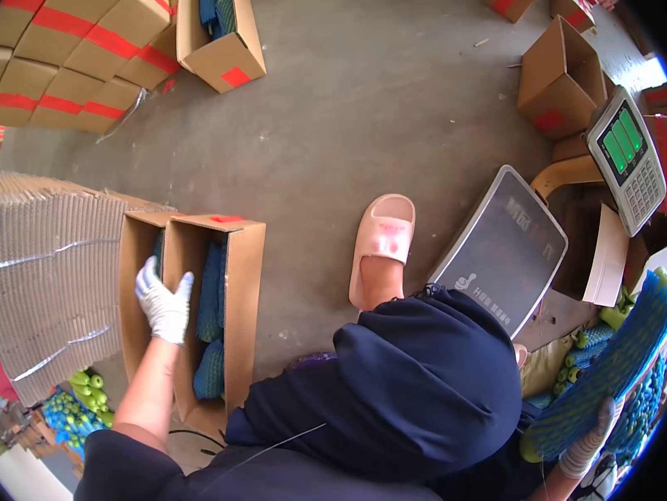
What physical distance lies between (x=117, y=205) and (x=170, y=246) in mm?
164

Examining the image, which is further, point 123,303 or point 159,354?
point 123,303

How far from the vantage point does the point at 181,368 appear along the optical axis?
0.470m

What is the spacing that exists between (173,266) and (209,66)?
1.416 feet

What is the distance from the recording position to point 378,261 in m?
0.508

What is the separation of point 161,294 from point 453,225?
604 millimetres

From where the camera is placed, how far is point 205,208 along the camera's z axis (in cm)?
57.8

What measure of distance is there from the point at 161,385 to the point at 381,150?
0.605 m

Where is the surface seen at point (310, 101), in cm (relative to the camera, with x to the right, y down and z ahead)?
(-4.7, -34.4, 52.2)

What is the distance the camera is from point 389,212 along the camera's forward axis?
513mm

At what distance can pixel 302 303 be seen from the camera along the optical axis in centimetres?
60.0

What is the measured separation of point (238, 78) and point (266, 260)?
0.454 m

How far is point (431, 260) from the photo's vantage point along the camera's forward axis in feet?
1.800

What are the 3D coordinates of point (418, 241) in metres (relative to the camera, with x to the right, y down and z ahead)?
(0.191, -0.018, 0.555)

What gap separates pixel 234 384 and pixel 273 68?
2.404 ft

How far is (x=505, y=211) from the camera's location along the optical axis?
441 mm

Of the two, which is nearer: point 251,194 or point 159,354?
point 159,354

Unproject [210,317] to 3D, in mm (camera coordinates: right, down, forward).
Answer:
(-275, 156, 519)

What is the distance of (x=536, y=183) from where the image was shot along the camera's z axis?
45.0 cm

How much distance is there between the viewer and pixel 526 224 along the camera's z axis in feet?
1.439
